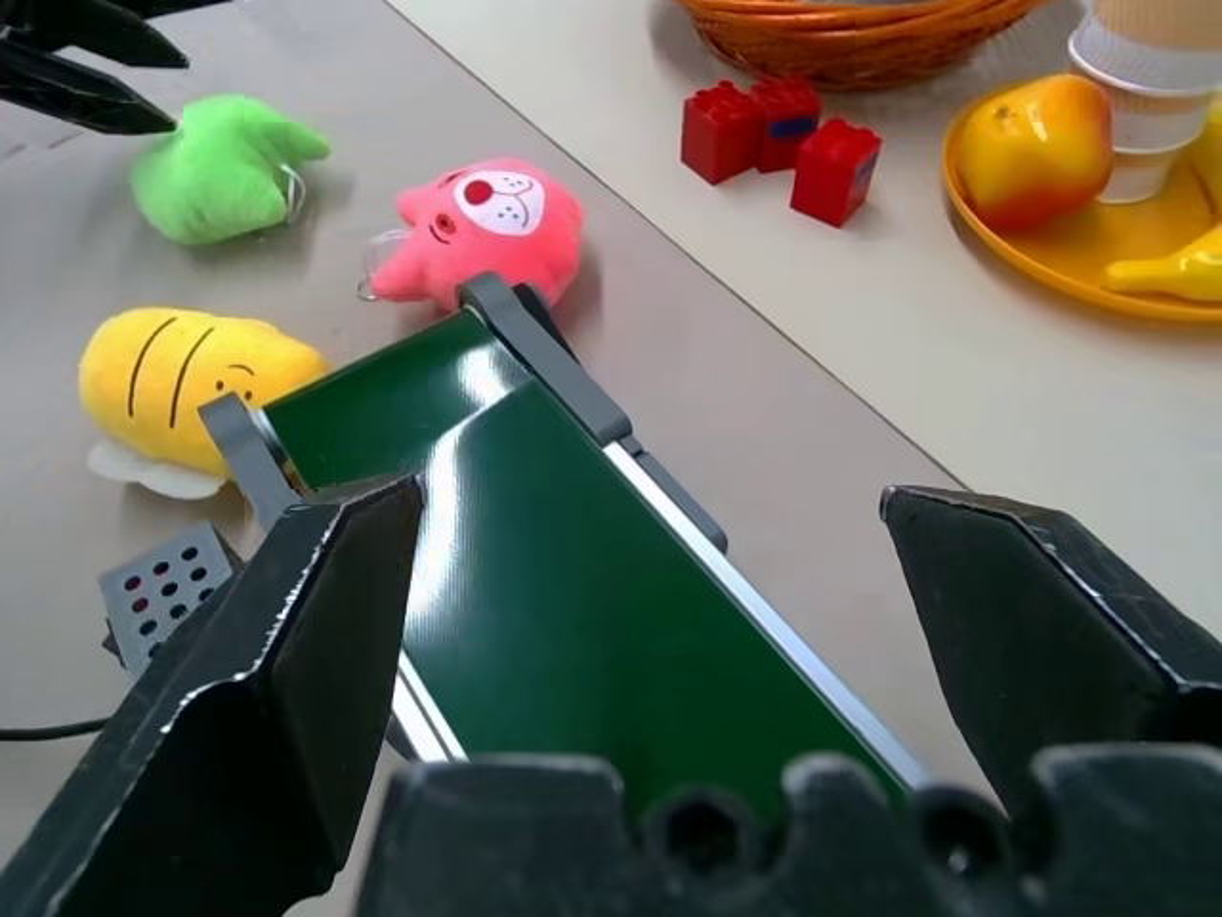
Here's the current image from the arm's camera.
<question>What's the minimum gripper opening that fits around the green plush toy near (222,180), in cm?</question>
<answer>I'd estimate 7.2 cm.</answer>
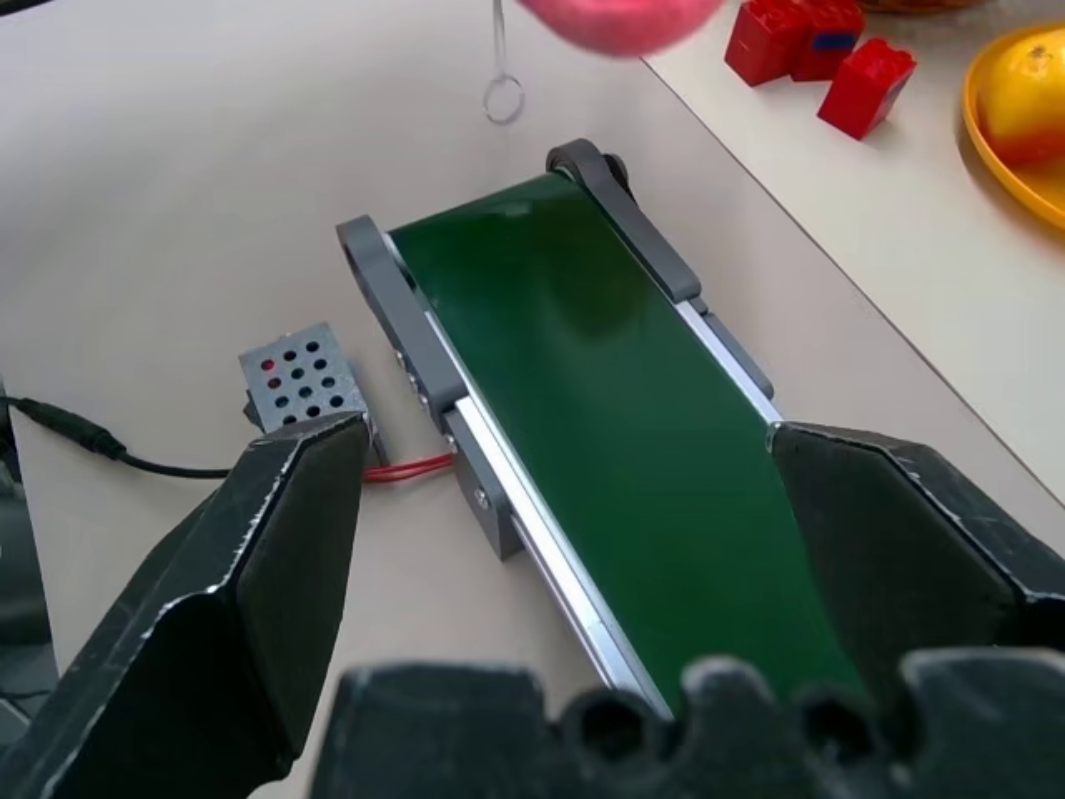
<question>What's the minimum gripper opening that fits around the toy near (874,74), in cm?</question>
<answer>I'd estimate 3.4 cm.</answer>
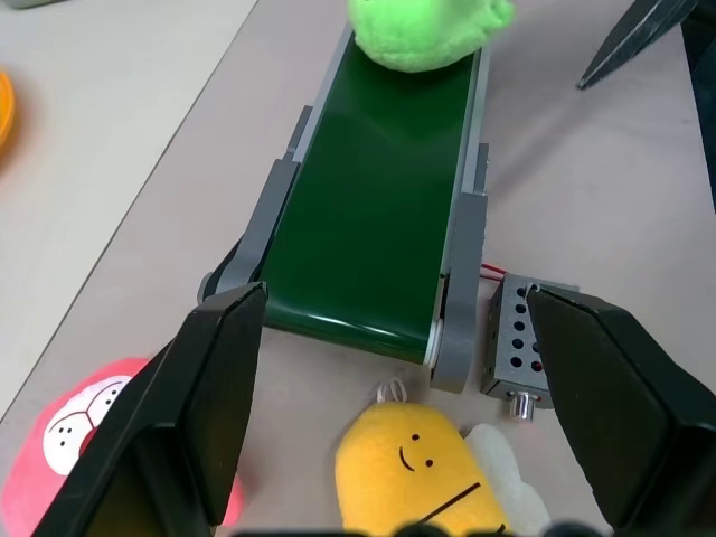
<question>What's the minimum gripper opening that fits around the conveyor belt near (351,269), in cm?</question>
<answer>I'd estimate 7.7 cm.</answer>
